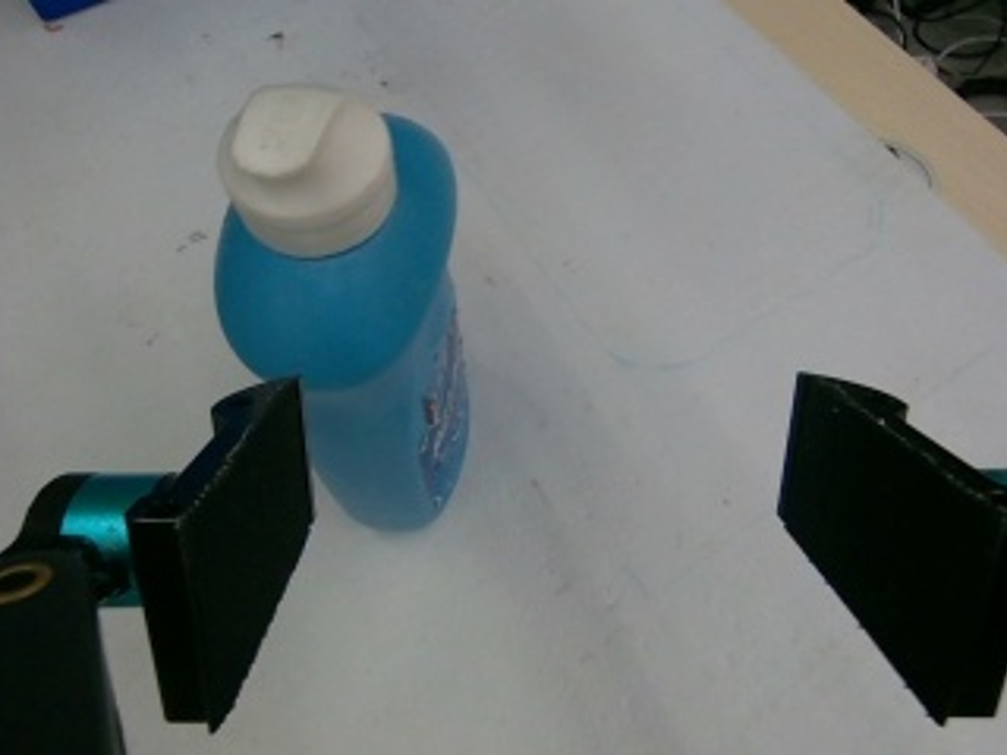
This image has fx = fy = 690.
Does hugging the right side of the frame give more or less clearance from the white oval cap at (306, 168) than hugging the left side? more
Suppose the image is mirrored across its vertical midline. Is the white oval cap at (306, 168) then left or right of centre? right
